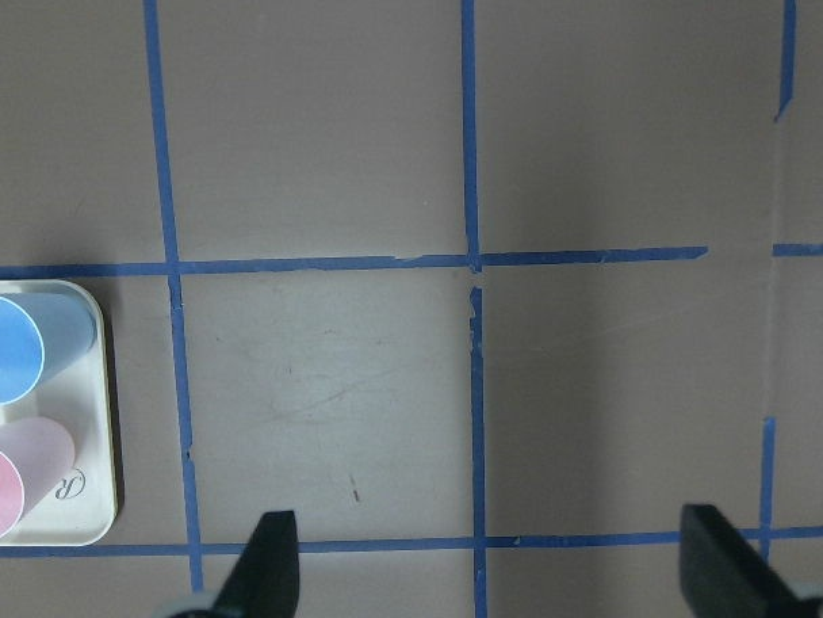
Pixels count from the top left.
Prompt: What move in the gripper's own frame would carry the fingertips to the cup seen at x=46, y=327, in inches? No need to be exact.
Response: Left by 11 inches, up by 0 inches, forward by 11 inches.

